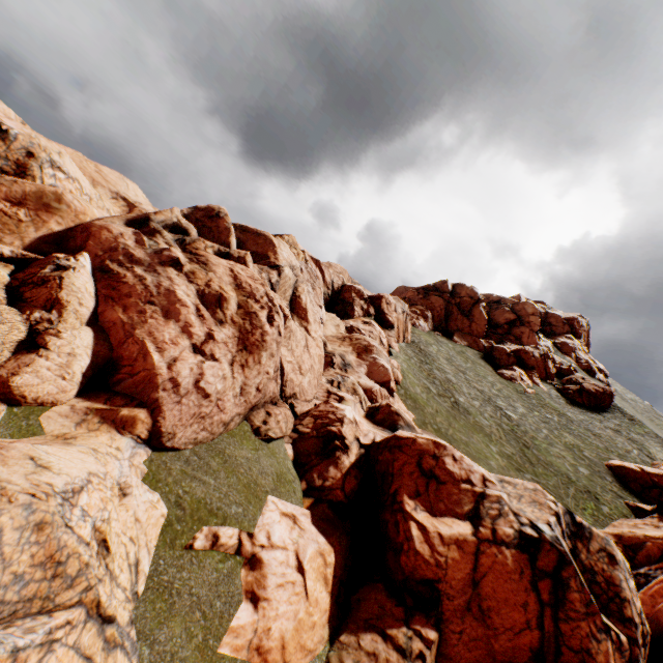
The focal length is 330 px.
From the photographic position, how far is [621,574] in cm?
1156

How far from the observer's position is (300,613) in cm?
818

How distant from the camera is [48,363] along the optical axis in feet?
27.3

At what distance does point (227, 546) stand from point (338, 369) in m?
17.0

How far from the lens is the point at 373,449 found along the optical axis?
13.4m

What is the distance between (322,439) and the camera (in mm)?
13352

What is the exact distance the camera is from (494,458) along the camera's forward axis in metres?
29.7

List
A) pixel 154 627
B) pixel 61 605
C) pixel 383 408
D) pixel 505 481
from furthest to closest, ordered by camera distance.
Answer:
pixel 383 408
pixel 505 481
pixel 154 627
pixel 61 605

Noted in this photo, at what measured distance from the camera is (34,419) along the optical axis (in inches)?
308

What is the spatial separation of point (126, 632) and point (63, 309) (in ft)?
26.6

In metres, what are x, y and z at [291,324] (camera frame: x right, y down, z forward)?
(-1.97, -0.33, 16.34)

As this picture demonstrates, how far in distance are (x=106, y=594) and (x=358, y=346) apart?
23959mm

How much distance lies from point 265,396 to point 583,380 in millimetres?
64257

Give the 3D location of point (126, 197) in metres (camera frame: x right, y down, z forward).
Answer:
(-45.94, -30.12, 74.44)

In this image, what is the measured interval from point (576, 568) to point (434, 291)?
186 ft

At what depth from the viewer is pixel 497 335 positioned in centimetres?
6512

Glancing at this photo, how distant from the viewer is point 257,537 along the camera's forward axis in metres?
8.92

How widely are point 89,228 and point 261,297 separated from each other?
6.37 meters

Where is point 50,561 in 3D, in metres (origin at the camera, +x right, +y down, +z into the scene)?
(-3.98, 3.26, 4.69)

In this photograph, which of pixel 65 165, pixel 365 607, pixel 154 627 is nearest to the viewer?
pixel 154 627

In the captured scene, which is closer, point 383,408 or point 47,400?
point 47,400

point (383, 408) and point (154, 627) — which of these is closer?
point (154, 627)

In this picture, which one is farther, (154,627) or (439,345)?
(439,345)
